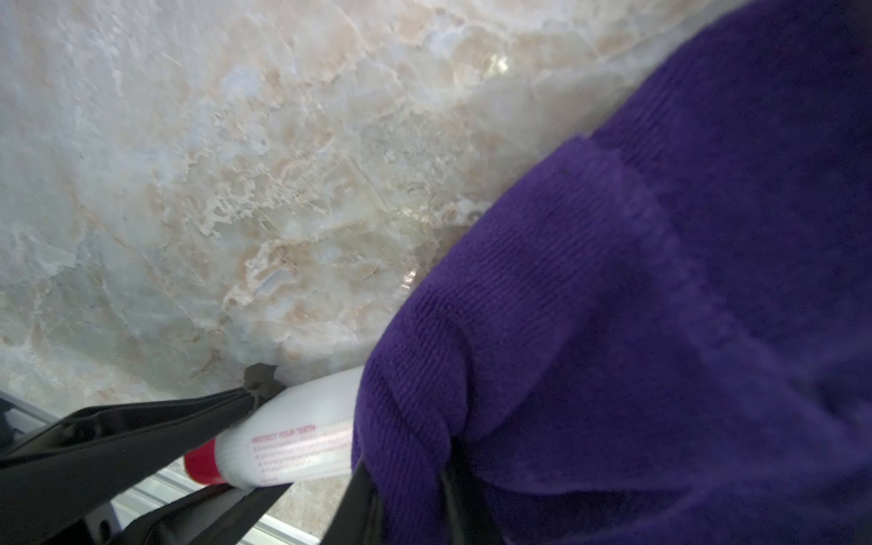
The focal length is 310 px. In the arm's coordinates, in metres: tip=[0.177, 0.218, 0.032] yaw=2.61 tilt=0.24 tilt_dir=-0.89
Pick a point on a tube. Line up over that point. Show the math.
Tube: at (291, 438)
Spot straight below the gripper: (439, 387)
Error right in the picture ≈ -0.052 m
Error up in the picture ≈ -0.014 m
Picture right, in the arm's axes = (cos(yaw), sin(yaw)) = (cos(2.61), sin(2.61)) = (-0.862, 0.507)
Picture up, in the arm's axes = (-sin(yaw), cos(yaw)) = (-0.507, -0.862)
Move = error right × picture right + error up × picture up = -0.052 × (-0.862, 0.507) + (-0.014) × (-0.507, -0.862) = (0.052, -0.014) m
Goal = tip + move = (0.177, 0.218) + (0.052, -0.014) = (0.229, 0.204) m
Length of the move = √(0.052² + (-0.014)²) = 0.054 m
Lined up already (within 0.02 m)? 0.054 ≥ 0.02, so no
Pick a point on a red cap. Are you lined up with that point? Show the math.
Red cap: at (200, 464)
Spot straight below the gripper: (439, 387)
Error right in the picture ≈ -0.094 m
Error up in the picture ≈ -0.035 m
Picture right, in the arm's axes = (cos(yaw), sin(yaw)) = (cos(2.61), sin(2.61)) = (-0.862, 0.507)
Picture up, in the arm's axes = (-sin(yaw), cos(yaw)) = (-0.507, -0.862)
Move = error right × picture right + error up × picture up = -0.094 × (-0.862, 0.507) + (-0.035) × (-0.507, -0.862) = (0.099, -0.017) m
Goal = tip + move = (0.177, 0.218) + (0.099, -0.017) = (0.276, 0.201) m
Length of the move = √(0.099² + (-0.017)²) = 0.100 m
Lined up (within 0.02 m)? 0.100 ≥ 0.02, so no
